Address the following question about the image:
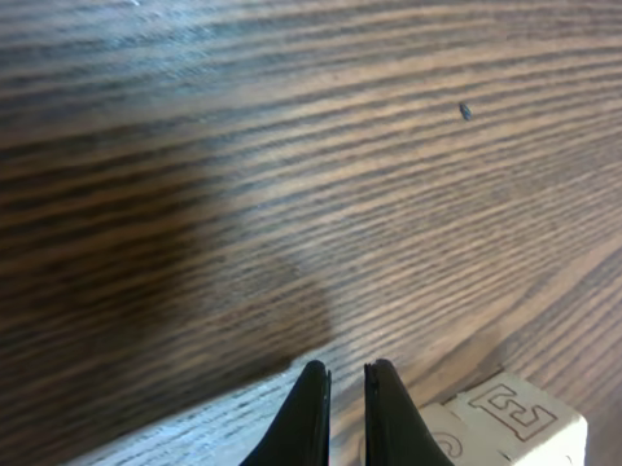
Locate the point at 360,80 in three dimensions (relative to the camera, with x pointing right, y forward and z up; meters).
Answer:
(0.012, 0.095, 0.035)

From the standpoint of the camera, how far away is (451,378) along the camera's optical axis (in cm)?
13.2

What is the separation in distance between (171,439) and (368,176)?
7.5 centimetres

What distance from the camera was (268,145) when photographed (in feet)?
0.295

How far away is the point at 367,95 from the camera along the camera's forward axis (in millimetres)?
97

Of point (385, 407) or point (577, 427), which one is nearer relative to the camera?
point (385, 407)

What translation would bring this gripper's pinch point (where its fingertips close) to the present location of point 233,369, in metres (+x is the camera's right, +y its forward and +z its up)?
(-0.024, 0.003, 0.002)

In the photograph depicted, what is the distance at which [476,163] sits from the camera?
116 millimetres

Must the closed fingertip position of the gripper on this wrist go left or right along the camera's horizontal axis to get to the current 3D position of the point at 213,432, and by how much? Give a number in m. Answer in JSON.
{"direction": "left", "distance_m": 0.029}

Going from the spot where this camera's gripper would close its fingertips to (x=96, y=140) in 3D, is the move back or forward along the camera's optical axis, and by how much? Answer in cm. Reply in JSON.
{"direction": "back", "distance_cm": 1.8}

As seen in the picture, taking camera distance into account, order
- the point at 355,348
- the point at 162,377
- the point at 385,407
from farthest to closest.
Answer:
the point at 355,348 → the point at 162,377 → the point at 385,407

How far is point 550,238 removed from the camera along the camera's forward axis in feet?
0.451

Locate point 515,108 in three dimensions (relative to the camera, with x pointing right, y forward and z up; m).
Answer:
(0.059, 0.117, 0.036)

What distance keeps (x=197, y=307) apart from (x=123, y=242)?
0.020 m

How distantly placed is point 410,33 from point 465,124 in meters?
0.029

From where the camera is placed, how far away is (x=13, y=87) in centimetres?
7.1

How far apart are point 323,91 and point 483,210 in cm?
6.1

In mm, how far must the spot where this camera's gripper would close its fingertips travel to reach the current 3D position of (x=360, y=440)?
38

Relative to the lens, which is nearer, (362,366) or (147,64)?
(147,64)

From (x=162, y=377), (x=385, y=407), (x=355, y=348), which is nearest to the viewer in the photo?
(x=385, y=407)

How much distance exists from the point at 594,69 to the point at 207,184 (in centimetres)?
12.7

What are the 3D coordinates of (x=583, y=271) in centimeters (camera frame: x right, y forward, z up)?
(10.3, 15.1, -1.4)

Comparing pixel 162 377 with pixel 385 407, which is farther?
pixel 162 377

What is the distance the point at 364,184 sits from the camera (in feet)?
0.334

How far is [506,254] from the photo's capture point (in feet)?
0.426

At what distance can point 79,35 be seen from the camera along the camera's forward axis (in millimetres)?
72
